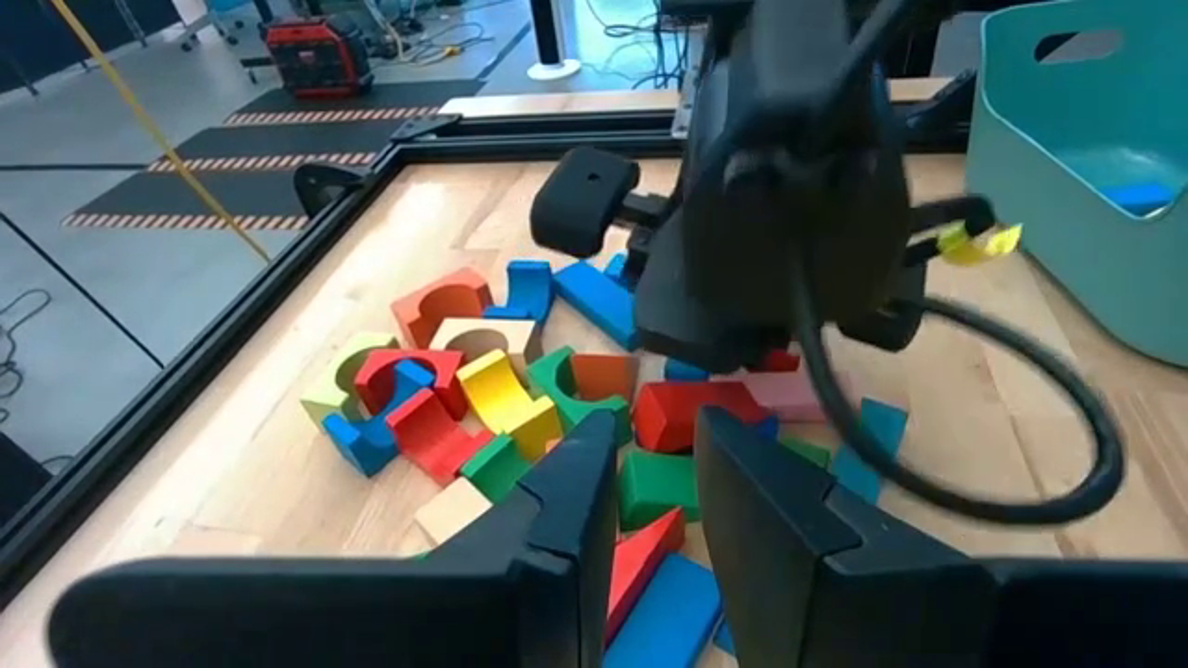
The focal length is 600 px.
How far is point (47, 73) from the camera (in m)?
4.375
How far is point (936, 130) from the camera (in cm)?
51.7
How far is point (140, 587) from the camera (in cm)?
3.6
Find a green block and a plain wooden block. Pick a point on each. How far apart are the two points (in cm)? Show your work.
Green block: at (496, 464), depth ≈ 29.7 cm
Plain wooden block: at (459, 501), depth ≈ 27.7 cm
Difference across the image ≈ 1.9 cm
Depth difference = 29.7 - 27.7 = 2.0 cm
Distance = sqrt(difference across the image^2 + depth difference^2) = sqrt(1.9^2 + 2.0^2) = 2.8 cm
